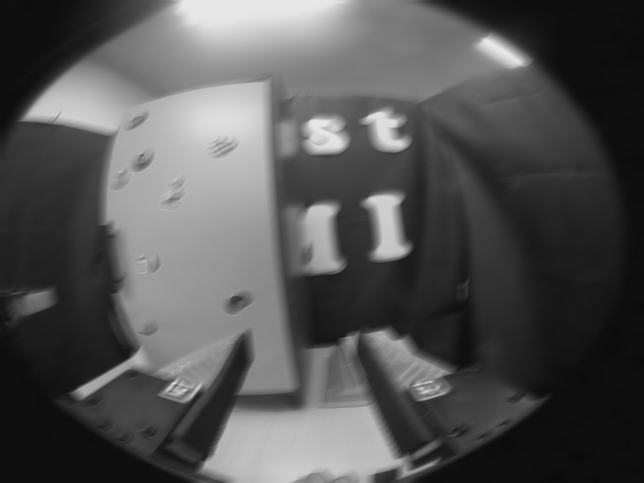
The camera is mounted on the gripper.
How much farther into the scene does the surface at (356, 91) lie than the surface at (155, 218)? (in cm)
60.1cm
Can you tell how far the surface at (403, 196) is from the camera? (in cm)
87.4cm
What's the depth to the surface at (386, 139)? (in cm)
89.3cm
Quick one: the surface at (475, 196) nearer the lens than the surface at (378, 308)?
Yep
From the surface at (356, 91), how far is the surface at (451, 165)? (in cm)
69.8cm
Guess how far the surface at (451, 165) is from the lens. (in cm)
75.1cm
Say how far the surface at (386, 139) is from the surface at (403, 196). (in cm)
33.7cm
